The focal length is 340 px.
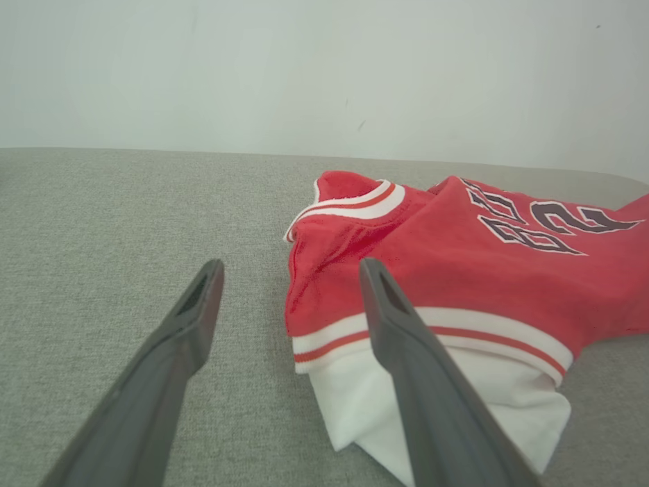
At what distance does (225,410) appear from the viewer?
0.149m

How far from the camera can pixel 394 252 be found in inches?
7.37

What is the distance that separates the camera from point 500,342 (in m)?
0.165

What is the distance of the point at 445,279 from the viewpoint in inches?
7.06

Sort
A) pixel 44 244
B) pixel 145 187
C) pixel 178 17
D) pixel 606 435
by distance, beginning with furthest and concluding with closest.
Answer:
pixel 178 17
pixel 145 187
pixel 44 244
pixel 606 435

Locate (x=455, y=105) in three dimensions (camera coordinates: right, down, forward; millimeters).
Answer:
(234, -247, 640)

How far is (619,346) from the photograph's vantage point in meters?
0.228

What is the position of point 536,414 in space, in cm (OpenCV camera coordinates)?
(9.4, 7.6, 15.2)

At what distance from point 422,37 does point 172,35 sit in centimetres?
38.7

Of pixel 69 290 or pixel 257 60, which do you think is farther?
pixel 257 60

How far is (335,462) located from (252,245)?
0.149 meters

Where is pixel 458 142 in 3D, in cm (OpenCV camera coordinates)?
(25.4, -19.2, 68.1)

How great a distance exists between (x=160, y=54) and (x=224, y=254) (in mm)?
423

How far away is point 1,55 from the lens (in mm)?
427

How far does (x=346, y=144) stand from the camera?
0.631m

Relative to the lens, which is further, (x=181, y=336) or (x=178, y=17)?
(x=178, y=17)

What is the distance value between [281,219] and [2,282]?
19.3cm

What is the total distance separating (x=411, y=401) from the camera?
71mm

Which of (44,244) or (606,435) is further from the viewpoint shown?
(44,244)

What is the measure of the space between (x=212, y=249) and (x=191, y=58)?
0.407 meters

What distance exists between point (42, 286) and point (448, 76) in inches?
25.68

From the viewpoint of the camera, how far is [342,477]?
0.139m

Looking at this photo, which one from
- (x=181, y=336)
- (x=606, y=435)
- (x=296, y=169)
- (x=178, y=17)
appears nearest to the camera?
(x=181, y=336)
